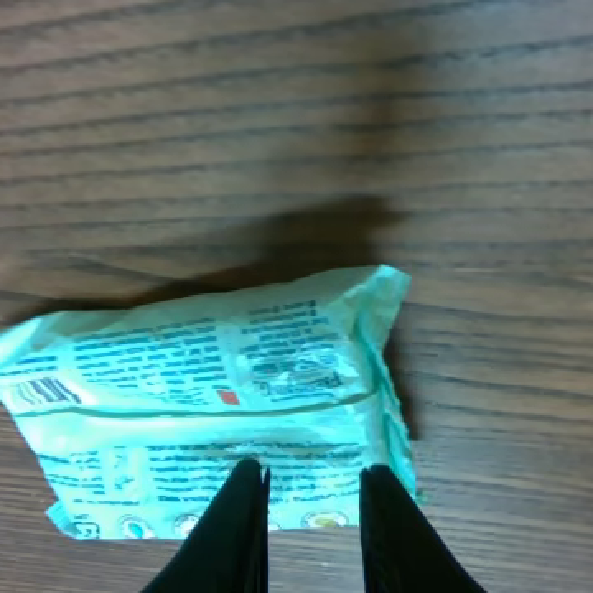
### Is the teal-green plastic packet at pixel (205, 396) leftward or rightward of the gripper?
left

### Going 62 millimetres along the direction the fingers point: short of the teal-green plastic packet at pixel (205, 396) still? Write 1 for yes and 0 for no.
0

